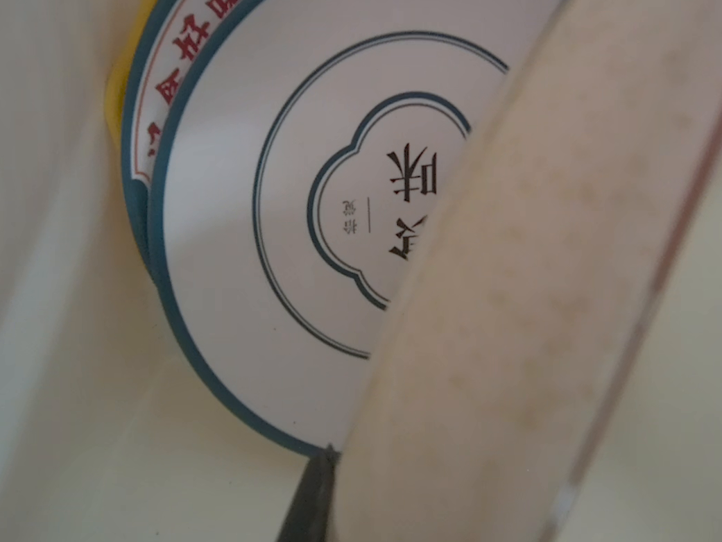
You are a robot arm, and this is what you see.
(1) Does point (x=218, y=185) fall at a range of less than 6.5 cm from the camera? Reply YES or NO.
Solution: NO
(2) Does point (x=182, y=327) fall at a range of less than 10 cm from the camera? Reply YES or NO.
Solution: NO
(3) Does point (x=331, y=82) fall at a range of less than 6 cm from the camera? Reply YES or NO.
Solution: NO
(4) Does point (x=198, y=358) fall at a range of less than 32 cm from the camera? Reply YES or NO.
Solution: YES
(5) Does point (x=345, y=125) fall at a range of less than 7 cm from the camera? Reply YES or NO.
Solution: NO
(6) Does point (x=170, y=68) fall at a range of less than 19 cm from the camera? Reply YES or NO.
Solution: YES
